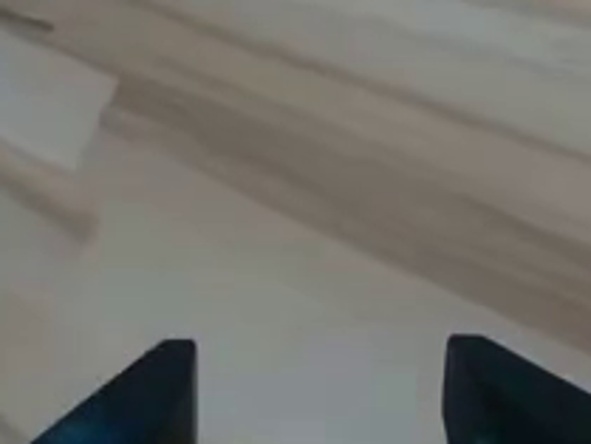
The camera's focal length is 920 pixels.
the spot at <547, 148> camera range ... 269 mm.
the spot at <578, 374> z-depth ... 247 mm.
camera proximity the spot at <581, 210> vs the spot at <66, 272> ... The spot at <581, 210>.
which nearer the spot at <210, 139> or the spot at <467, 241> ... The spot at <467, 241>.
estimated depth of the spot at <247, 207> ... 313 mm.
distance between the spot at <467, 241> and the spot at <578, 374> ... 49 mm.
